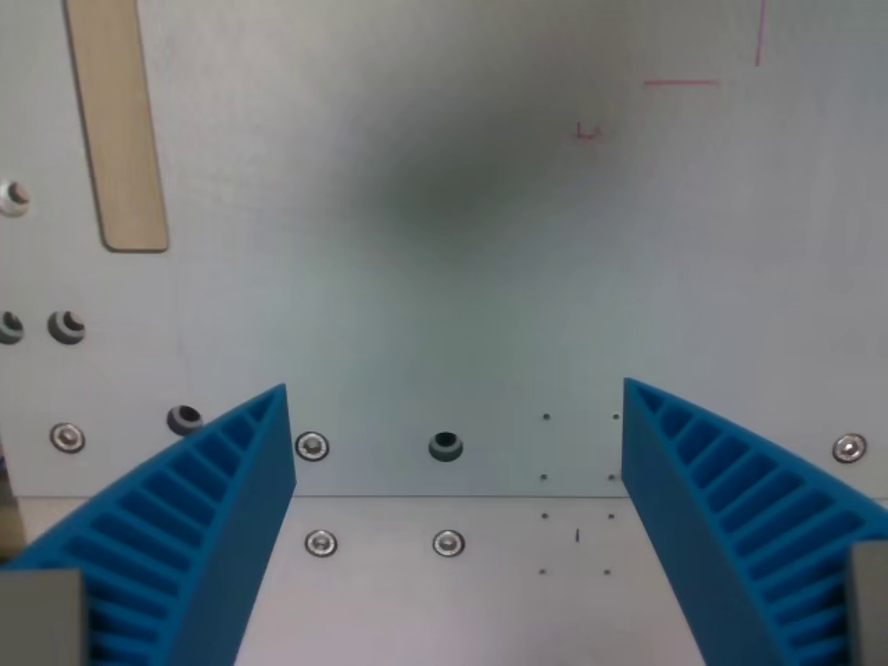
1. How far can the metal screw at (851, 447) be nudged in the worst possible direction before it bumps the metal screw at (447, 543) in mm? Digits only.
203
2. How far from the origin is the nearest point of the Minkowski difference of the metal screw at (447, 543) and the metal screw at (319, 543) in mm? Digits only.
54
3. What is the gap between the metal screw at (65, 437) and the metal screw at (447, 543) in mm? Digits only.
192
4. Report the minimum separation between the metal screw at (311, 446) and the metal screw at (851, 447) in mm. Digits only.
267
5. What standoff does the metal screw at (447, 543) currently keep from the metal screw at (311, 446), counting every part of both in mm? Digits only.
77
